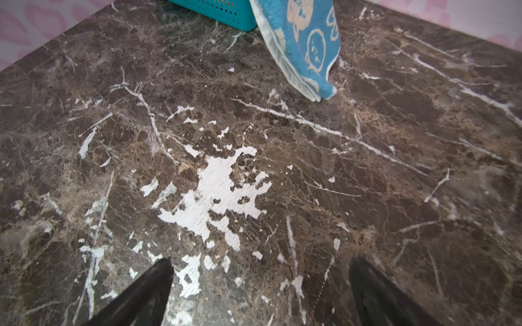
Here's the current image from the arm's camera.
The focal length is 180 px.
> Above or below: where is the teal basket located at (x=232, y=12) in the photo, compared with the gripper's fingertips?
The teal basket located at (x=232, y=12) appears above the gripper's fingertips in the photo.
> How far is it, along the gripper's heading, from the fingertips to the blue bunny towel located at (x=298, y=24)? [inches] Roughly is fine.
The blue bunny towel located at (x=298, y=24) is 7 in ahead.
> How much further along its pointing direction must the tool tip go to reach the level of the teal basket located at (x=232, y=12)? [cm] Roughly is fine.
That'd be 33 cm.
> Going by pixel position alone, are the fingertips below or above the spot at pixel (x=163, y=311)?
The fingertips appear above the spot at pixel (x=163, y=311) in the shot.
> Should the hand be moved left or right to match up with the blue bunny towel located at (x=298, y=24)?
Right, that's it.
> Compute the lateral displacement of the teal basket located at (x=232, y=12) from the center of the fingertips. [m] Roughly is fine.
Looks like 0.04 m left.
